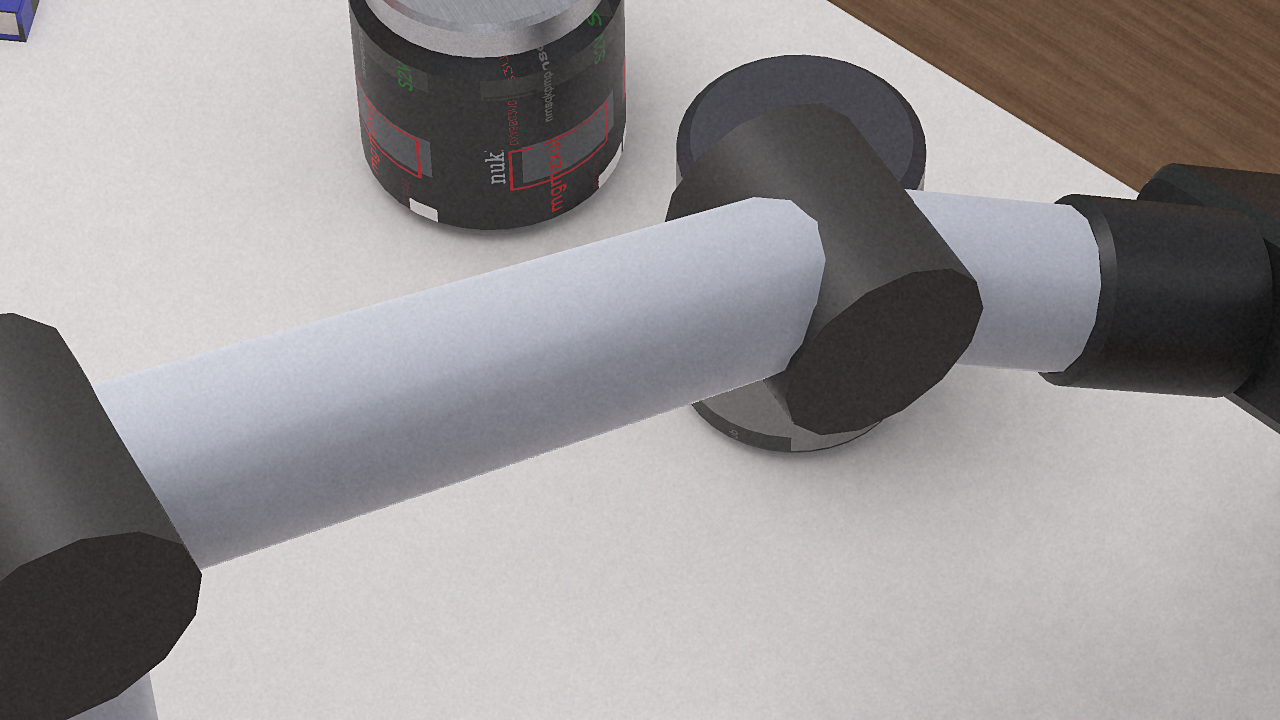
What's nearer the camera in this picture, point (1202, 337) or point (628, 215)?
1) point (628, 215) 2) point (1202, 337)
2
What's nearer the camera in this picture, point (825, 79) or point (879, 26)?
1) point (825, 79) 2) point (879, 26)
1
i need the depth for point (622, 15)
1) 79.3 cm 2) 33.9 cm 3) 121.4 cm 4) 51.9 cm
3
